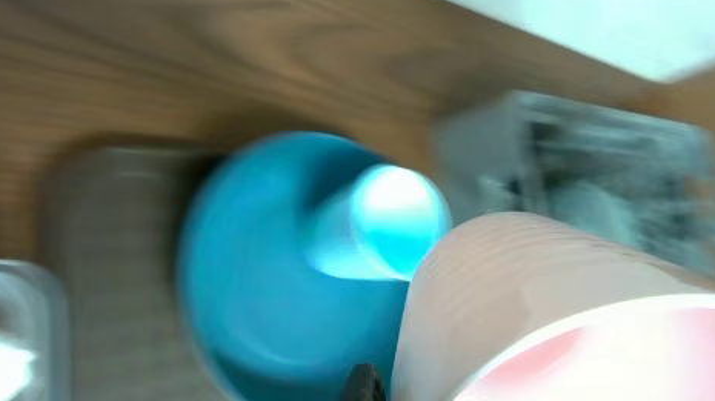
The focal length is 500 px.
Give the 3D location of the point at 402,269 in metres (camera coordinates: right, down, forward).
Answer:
(0.031, 0.047, 0.336)

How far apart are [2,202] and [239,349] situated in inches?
6.27

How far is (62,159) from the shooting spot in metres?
0.305

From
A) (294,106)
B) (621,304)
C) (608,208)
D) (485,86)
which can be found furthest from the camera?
(485,86)

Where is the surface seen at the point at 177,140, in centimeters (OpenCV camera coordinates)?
(-12.1, -4.1, 34.9)

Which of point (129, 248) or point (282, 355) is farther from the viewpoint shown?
point (282, 355)

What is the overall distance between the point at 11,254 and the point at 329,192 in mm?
204

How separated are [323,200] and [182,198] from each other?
10.5 centimetres

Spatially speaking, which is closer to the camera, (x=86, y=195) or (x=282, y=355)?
(x=86, y=195)

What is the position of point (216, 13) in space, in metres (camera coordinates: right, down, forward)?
(-0.107, -0.142, 0.390)

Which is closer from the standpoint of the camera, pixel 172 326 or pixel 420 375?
pixel 420 375

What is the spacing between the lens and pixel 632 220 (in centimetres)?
69.4

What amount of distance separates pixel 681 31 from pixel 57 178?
31.85 inches

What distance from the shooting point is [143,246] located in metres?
0.319

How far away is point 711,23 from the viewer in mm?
697

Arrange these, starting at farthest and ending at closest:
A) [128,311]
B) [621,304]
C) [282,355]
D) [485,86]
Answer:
[485,86], [282,355], [128,311], [621,304]

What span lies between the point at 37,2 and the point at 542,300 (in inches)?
14.10

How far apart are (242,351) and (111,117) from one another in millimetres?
172

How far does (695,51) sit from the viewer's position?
79.1cm

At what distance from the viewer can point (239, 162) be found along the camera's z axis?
0.323 metres

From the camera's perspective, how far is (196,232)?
1.029ft

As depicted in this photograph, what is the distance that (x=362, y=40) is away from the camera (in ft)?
1.558

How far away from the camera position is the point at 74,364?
284 millimetres
